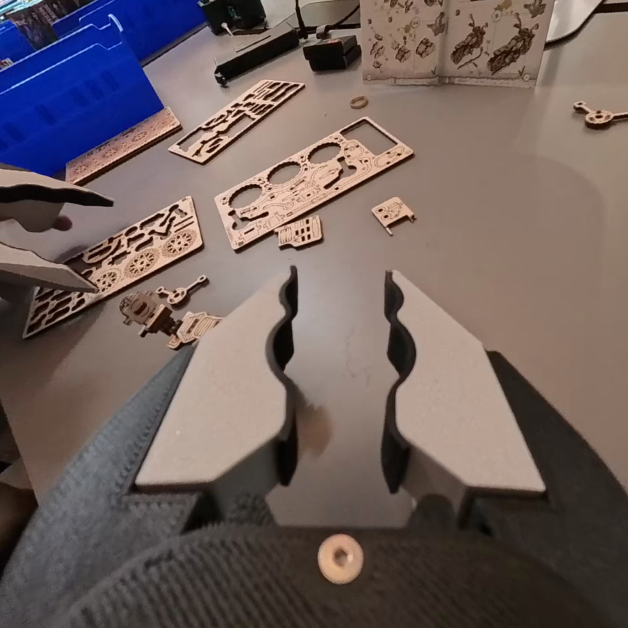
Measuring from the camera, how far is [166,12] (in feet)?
2.658

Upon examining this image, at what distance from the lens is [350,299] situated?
0.227 m

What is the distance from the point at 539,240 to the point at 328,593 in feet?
0.708

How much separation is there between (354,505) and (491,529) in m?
0.113

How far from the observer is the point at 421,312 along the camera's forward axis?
10.4 cm

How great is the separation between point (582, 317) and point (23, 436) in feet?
1.117

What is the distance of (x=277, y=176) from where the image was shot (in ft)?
1.132

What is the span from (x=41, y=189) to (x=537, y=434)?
41.6 centimetres

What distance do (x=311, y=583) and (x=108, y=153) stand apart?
59.6 centimetres

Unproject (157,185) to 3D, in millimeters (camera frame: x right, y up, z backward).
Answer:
(-169, 143, -419)

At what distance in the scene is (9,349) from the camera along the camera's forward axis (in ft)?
1.072

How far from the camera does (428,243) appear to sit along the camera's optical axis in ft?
0.756

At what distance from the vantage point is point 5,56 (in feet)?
4.026

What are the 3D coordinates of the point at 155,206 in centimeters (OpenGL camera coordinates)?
(-16.0, 11.3, -39.2)

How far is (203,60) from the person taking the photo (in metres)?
0.668

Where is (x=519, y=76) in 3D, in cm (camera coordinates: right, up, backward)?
(17.5, 20.1, -29.1)

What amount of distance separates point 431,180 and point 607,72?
6.65 inches

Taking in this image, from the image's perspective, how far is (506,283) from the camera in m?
0.193

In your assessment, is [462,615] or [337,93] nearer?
[462,615]

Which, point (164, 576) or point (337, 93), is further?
point (337, 93)
